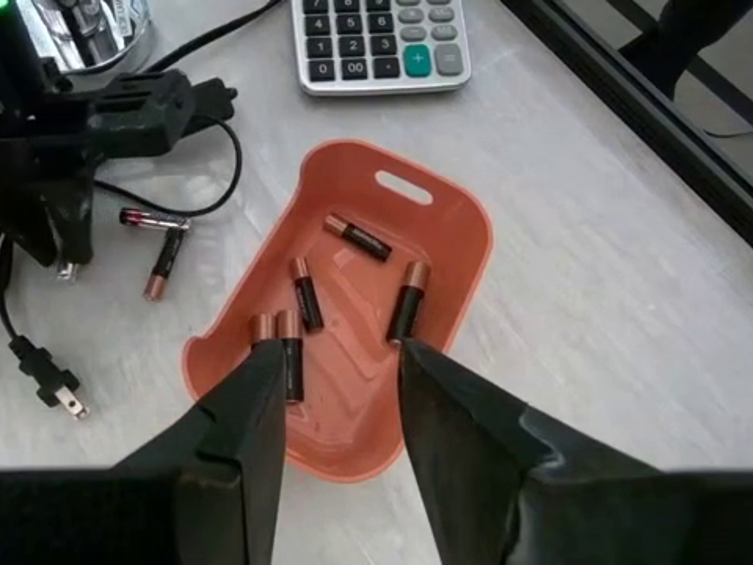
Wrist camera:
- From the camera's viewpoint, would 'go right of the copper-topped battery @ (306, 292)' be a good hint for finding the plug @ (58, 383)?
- no
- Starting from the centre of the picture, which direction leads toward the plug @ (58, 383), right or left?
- left
